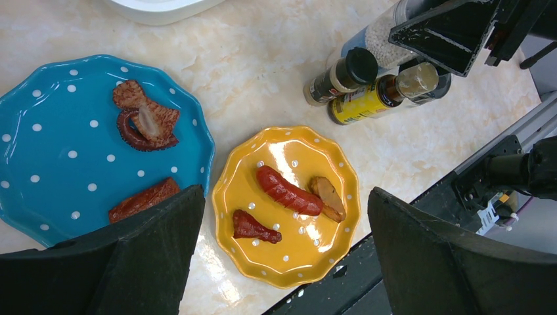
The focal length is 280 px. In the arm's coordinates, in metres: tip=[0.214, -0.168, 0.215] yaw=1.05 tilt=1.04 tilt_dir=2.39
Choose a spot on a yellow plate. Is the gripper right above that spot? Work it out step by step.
Yellow plate: pixel (291, 262)
Spot straight below the gripper: (223, 193)
Gap right in the image ≈ 0.089 m
Gap up in the image ≈ -0.085 m
Image right, in the arm's axes = (cos(yaw), sin(yaw)) = (cos(1.05), sin(1.05)) = (0.498, 0.867)
Image up, in the arm's axes = (-sin(yaw), cos(yaw)) = (-0.867, 0.498)
Move = gap right * image right + gap up * image up = 0.089 * (0.498, 0.867) + (-0.085) * (-0.867, 0.498) = (0.118, 0.035) m
Goal = tip + move = (0.214, -0.168) + (0.118, 0.035) = (0.332, -0.133) m
Length of the move = sqrt(0.118^2 + 0.035^2) = 0.123 m
Lined up (within 0.02 m)? 0.123 >= 0.02, so no
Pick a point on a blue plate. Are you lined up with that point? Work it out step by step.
Blue plate: pixel (72, 170)
Spot straight below the gripper: (223, 193)
Gap right in the image ≈ -0.147 m
Gap up in the image ≈ 0.022 m
Image right, in the arm's axes = (cos(yaw), sin(yaw)) = (cos(1.05), sin(1.05)) = (0.498, 0.867)
Image up, in the arm's axes = (-sin(yaw), cos(yaw)) = (-0.867, 0.498)
Move = gap right * image right + gap up * image up = -0.147 * (0.498, 0.867) + 0.022 * (-0.867, 0.498) = (-0.092, -0.116) m
Goal = tip + move = (0.214, -0.168) + (-0.092, -0.116) = (0.122, -0.284) m
Length of the move = sqrt((-0.092)^2 + (-0.116)^2) = 0.148 m
Lined up (within 0.02 m)? 0.148 >= 0.02, so no
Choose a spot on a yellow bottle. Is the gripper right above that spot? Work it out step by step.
Yellow bottle: pixel (379, 96)
Spot straight below the gripper: (223, 193)
Gap right in the image ≈ 0.149 m
Gap up in the image ≈ 0.105 m
Image right, in the arm's axes = (cos(yaw), sin(yaw)) = (cos(1.05), sin(1.05)) = (0.498, 0.867)
Image up, in the arm's axes = (-sin(yaw), cos(yaw)) = (-0.867, 0.498)
Move = gap right * image right + gap up * image up = 0.149 * (0.498, 0.867) + 0.105 * (-0.867, 0.498) = (-0.017, 0.181) m
Goal = tip + move = (0.214, -0.168) + (-0.017, 0.181) = (0.197, 0.013) m
Length of the move = sqrt((-0.017)^2 + 0.181^2) = 0.182 m
Lined up (within 0.02 m)? 0.182 >= 0.02, so no
